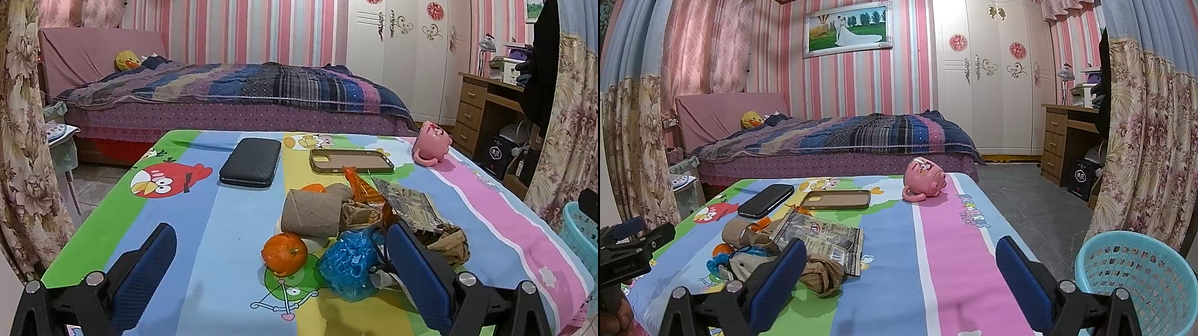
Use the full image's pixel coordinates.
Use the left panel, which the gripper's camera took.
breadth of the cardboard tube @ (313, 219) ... 53 millimeters.
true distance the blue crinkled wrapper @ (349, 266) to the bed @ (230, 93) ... 1141 millimeters.
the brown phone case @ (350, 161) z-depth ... 457 millimeters.
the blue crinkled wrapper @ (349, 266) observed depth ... 172 millimeters.
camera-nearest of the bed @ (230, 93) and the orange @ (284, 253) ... The orange.
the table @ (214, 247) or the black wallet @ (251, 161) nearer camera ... The table.
